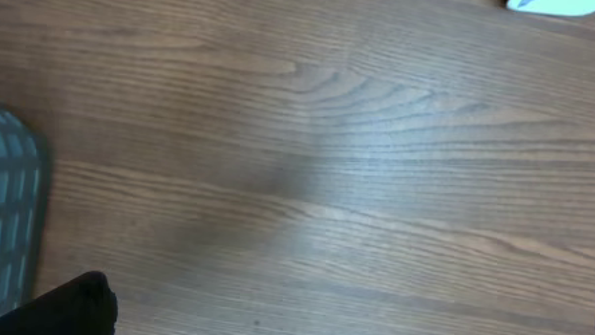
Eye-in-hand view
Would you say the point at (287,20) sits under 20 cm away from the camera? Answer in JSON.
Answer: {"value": false}
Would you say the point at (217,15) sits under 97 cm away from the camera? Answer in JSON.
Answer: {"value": true}
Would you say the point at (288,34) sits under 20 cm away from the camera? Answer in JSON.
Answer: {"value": false}
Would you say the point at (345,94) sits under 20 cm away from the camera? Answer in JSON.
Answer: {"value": false}
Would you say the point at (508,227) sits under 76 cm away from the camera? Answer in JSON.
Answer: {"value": true}
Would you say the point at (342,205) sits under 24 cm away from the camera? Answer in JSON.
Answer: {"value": false}
